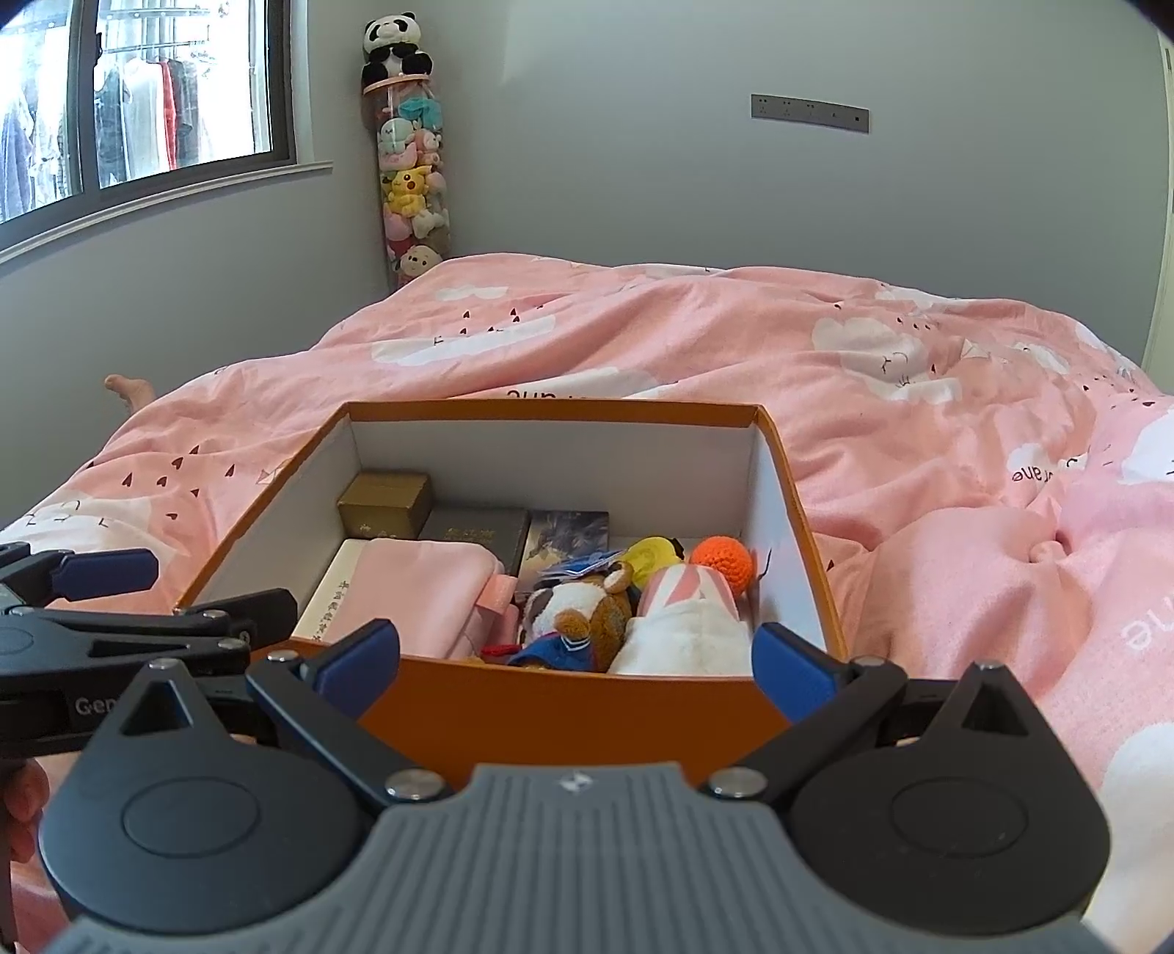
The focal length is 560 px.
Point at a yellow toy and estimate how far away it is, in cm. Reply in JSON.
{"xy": [409, 187], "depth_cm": 181.4}
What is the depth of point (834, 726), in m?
0.068
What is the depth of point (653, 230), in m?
1.870
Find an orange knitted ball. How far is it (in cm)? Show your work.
Position in the image: (715, 548)
Edge pixels: (701, 541), (752, 581)
Apparent size = √((752 − 701)² + (581 − 541)²) = 65 px
Real size ≈ 4.1 cm
Distance from the camera = focal length × real size ÷ apparent size = 560 × 4.1 ÷ 65 = 35.3 cm
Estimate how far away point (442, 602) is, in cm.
28.8
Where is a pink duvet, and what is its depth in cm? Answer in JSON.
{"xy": [984, 461], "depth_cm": 47.4}
